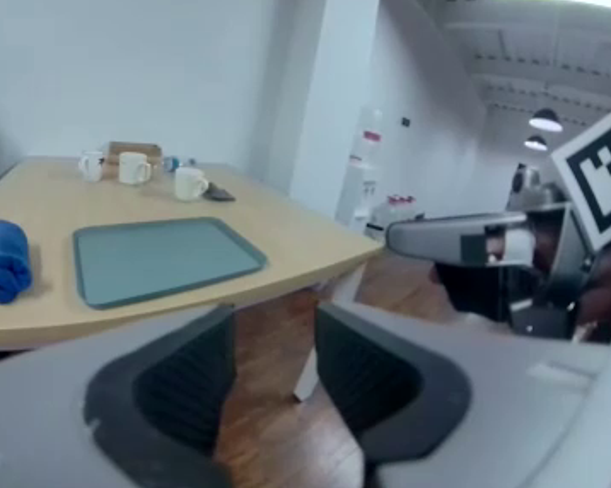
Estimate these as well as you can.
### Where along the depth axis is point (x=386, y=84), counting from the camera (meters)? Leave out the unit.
2.049

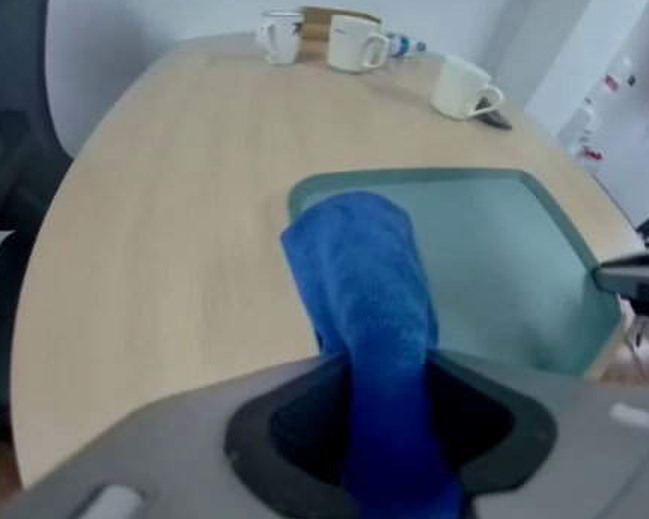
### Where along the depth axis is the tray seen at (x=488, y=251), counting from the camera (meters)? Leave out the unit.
0.173

